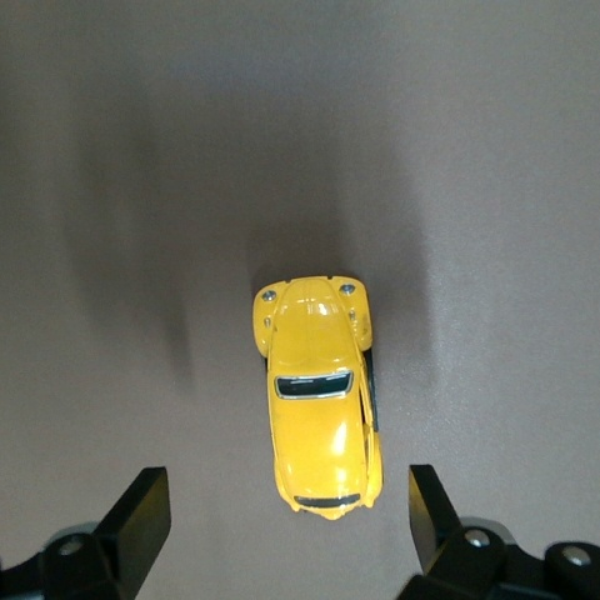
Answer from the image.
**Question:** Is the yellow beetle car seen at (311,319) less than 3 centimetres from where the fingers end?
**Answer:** no

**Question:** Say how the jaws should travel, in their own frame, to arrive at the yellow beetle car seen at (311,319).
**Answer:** right: 0.7 centimetres; up: 5.1 centimetres; forward: 2.3 centimetres

